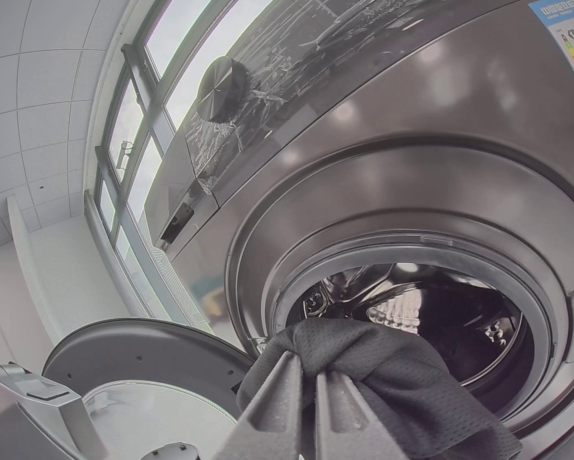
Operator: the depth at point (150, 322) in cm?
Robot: Close to 25.3 centimetres.
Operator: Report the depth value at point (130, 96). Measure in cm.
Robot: I'd estimate 146.1 centimetres.
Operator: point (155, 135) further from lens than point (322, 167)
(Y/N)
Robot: Y
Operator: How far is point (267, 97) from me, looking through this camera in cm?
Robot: I'd estimate 14.4 centimetres.
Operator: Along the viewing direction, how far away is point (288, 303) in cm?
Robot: Somewhere near 22.1 centimetres.
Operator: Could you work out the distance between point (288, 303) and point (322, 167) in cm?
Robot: Somewhere around 14.6 centimetres.
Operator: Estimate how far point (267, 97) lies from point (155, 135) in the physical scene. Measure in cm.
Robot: Roughly 161.8 centimetres.
